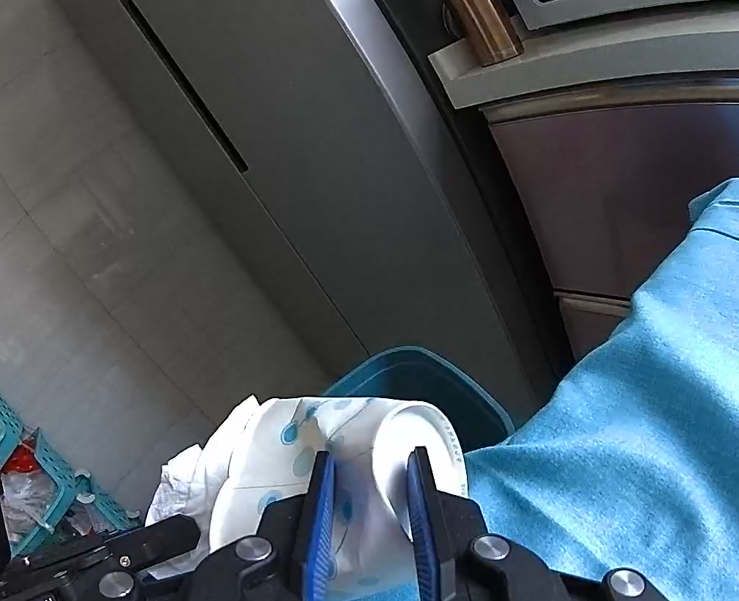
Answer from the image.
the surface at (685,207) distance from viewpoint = 17.2 inches
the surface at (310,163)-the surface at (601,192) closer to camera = The surface at (601,192)
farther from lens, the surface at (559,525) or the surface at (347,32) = The surface at (347,32)
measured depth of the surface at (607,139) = 18.2 inches
